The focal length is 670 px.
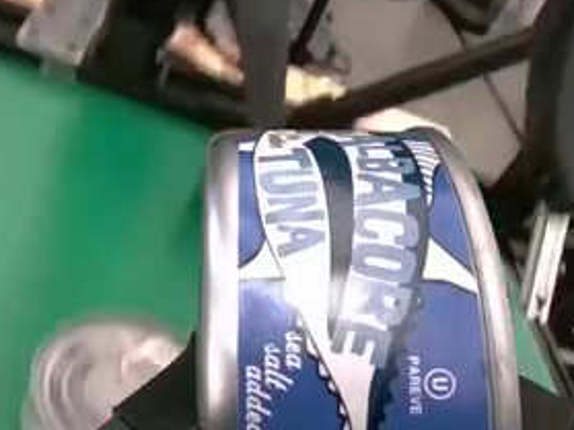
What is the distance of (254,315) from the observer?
7.7 centimetres

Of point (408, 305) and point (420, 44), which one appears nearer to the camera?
point (408, 305)

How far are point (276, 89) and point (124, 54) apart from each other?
1.338 ft

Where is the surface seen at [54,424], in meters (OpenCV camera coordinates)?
(-0.096, 0.086, 0.266)

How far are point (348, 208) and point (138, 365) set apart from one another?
24.3 centimetres

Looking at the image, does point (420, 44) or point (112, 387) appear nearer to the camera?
point (112, 387)

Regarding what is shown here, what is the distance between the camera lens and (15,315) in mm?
337

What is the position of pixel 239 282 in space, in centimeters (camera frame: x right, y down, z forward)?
(-0.6, 0.8, 7.9)

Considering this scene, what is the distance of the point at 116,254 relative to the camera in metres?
0.403

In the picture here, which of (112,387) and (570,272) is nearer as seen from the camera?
(112,387)

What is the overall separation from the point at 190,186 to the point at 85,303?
0.485 ft

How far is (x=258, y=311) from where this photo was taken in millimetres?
77

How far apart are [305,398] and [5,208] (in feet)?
1.190

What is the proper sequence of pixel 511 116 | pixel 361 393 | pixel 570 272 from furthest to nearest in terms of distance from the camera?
pixel 511 116 → pixel 570 272 → pixel 361 393

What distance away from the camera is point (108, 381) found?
0.293 meters

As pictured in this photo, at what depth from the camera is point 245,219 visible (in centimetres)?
8.5

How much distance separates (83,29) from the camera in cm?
54.9

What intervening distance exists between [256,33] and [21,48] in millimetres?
415

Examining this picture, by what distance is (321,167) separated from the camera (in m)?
0.092

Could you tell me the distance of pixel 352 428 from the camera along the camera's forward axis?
0.238 feet

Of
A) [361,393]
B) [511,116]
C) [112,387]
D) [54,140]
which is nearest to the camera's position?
[361,393]

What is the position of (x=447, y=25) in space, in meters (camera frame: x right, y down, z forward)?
(0.992, -1.174, 4.247)
